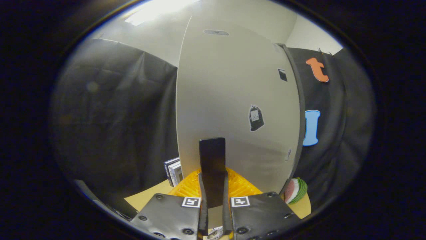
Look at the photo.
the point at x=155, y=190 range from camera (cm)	20.4
